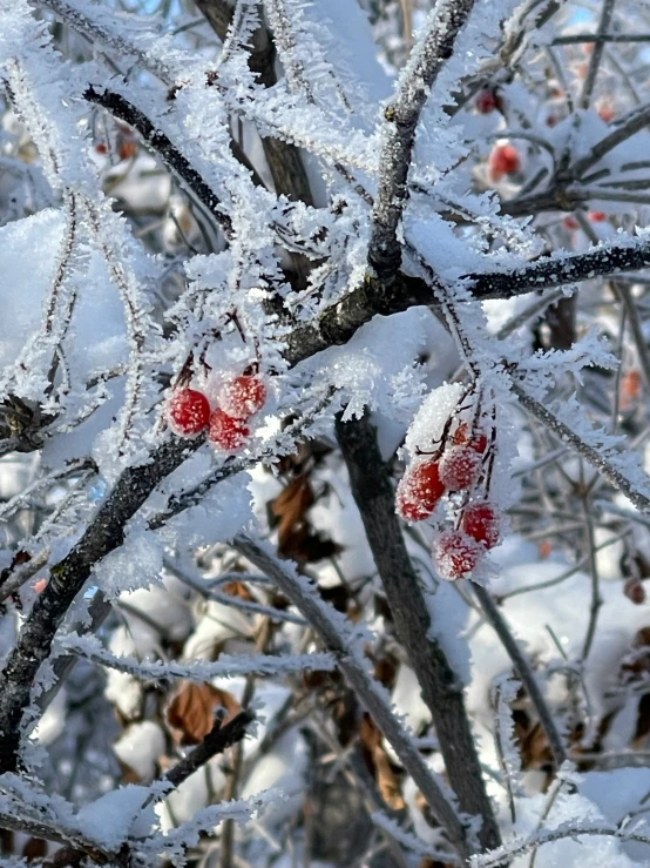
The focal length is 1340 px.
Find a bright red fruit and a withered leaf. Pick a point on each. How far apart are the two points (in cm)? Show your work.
Bright red fruit: pixel (419, 491), depth ≈ 23.7 cm
Withered leaf: pixel (380, 764), depth ≈ 42.4 cm
Gap across the image ≈ 9.4 cm
Depth gap = 42.4 − 23.7 = 18.7 cm
Total distance = √(gap across the image² + depth gap²) = √(9.4² + 18.7²) = 20.9 cm
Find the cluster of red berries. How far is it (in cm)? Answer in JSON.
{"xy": [452, 482], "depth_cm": 23.4}
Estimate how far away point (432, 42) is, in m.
0.187
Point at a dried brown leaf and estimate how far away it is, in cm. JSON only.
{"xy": [197, 711], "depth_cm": 44.0}
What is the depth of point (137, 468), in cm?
22.7
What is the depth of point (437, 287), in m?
0.210
